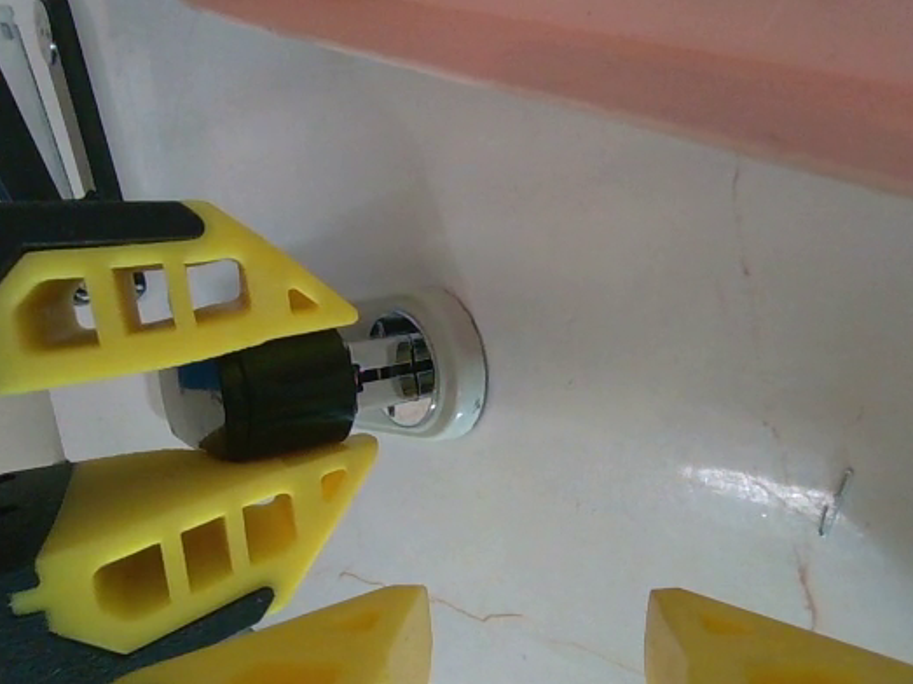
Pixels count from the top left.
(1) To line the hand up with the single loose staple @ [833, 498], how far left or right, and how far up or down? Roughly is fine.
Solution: 44 mm right, 9 mm up
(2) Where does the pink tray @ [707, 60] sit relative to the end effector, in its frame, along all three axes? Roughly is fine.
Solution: 24 mm right, 68 mm up, 41 mm forward
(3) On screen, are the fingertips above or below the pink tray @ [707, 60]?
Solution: below
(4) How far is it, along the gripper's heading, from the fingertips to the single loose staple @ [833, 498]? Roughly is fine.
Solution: ~15 mm
